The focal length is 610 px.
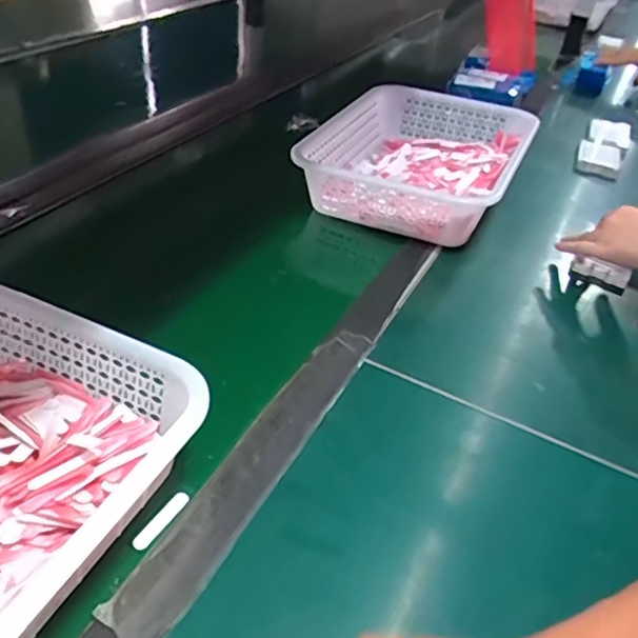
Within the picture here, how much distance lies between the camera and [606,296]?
2.394ft

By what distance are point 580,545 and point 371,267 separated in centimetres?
44.8

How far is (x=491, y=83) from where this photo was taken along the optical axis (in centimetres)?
115.8

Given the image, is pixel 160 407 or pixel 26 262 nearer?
pixel 160 407

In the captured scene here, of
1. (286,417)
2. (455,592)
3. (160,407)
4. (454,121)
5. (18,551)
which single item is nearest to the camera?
(18,551)

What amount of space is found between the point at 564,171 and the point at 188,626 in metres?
0.948

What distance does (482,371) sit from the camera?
0.607m

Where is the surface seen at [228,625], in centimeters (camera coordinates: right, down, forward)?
(-5.6, 19.1, 37.7)

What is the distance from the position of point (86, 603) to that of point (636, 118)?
1470 mm

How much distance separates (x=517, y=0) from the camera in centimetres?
112.8

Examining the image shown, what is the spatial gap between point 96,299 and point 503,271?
0.801 metres

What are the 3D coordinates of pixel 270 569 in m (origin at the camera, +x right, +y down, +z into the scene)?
(-0.033, 0.169, 0.411)

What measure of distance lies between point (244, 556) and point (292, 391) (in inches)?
6.34

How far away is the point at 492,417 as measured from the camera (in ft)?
1.795

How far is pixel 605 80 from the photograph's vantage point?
1436 mm

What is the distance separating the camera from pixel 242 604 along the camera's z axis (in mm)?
389

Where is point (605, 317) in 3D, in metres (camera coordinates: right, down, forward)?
(0.322, -0.002, 0.680)

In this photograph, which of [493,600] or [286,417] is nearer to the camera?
[493,600]

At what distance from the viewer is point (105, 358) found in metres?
0.469

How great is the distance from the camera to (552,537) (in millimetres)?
462

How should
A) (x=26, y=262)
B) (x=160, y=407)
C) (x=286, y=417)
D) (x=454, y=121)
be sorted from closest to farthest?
(x=160, y=407)
(x=286, y=417)
(x=454, y=121)
(x=26, y=262)

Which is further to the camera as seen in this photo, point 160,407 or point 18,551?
point 160,407

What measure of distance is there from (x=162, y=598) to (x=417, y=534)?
0.605ft
